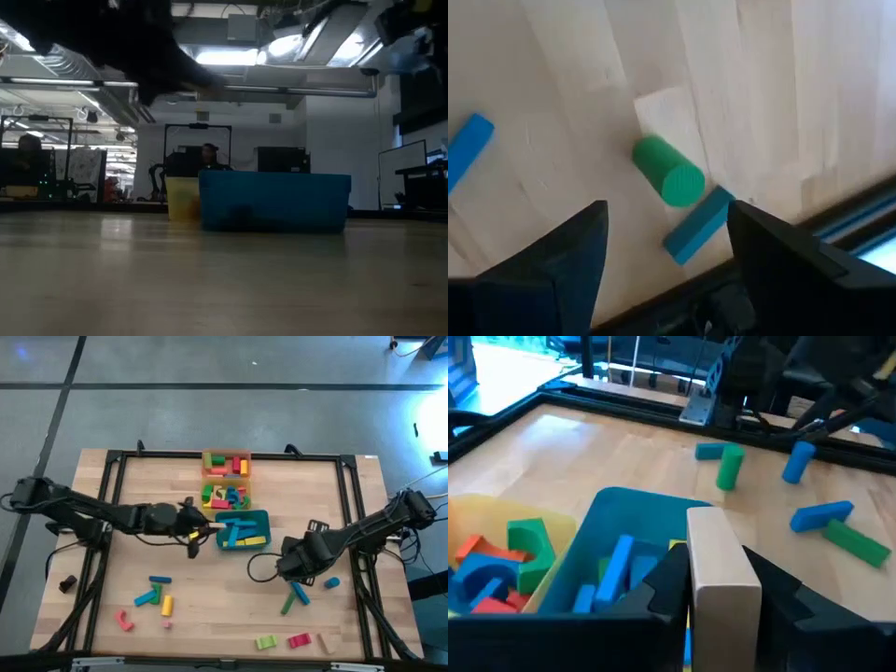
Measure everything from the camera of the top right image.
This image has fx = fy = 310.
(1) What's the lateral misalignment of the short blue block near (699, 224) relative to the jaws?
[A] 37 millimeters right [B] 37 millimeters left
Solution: [A]
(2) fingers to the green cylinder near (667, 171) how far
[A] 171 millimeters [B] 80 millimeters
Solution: [B]
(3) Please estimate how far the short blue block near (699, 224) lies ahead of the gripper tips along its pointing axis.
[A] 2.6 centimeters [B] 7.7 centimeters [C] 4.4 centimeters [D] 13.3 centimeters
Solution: [D]
